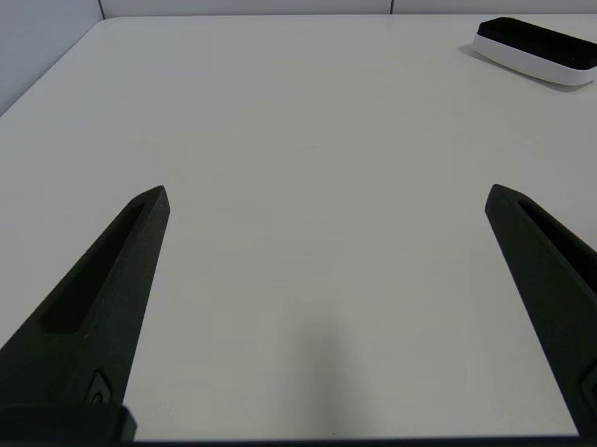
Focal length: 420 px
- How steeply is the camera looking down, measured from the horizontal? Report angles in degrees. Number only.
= 43
